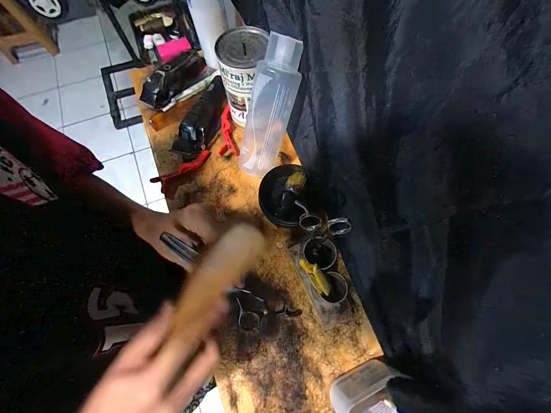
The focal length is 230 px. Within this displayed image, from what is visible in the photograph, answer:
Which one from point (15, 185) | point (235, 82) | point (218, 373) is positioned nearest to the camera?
point (15, 185)

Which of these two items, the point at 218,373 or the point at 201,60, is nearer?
the point at 218,373

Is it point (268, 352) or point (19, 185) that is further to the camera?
point (268, 352)

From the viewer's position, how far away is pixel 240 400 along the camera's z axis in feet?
0.983

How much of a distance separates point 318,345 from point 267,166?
28.3 centimetres

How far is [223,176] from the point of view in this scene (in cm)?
42.2

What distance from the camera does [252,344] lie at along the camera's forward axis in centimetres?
32.2

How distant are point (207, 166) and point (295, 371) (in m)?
0.350

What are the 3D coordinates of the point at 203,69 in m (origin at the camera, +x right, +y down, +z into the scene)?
(-0.158, -0.303, 0.512)

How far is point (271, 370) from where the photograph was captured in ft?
1.019

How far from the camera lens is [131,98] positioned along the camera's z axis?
1.590 metres

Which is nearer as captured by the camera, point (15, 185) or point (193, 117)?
point (15, 185)

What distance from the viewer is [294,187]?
37.0 cm

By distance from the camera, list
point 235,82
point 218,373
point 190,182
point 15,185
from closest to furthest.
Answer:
point 15,185 < point 218,373 < point 235,82 < point 190,182

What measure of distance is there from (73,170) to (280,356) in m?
0.373

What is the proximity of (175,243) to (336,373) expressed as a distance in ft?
0.883

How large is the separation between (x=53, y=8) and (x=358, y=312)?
163.3 cm

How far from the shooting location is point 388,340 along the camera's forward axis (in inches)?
11.89

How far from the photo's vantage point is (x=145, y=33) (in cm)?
100.7

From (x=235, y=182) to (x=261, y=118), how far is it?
12.3cm

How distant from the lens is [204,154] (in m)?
0.424

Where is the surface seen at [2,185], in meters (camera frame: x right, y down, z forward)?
(-0.213, -0.017, 0.181)

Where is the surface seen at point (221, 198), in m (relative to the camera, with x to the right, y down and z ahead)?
(-0.094, -0.014, 0.403)
